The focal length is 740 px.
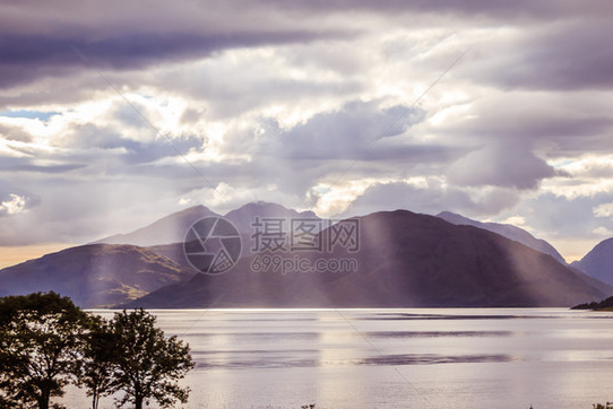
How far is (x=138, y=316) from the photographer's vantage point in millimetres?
56845

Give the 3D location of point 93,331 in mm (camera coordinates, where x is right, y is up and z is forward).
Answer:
(-16315, -9756, 55206)

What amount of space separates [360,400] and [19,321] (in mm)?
33046

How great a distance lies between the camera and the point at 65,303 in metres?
56.7

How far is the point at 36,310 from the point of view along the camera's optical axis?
5577 centimetres

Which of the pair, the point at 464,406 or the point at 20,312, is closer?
the point at 20,312

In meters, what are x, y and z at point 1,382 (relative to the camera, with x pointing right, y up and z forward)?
(-22.10, -12.92, 51.81)

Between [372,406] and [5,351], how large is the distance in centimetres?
3244

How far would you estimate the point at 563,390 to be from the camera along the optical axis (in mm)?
78024

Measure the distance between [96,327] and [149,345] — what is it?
447 cm

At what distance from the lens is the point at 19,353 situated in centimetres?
5309

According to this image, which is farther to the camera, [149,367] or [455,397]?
[455,397]

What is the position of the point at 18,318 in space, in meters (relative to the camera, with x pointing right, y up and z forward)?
(-22.23, -8.79, 55.52)

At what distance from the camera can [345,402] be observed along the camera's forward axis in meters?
69.3

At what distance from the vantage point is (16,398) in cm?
5076

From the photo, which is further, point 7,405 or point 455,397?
point 455,397

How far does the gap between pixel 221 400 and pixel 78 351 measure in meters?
17.5

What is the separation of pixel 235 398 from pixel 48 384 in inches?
900

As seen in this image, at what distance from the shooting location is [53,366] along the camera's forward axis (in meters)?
53.8

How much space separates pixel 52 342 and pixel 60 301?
4.16 metres

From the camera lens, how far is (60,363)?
54.6 meters
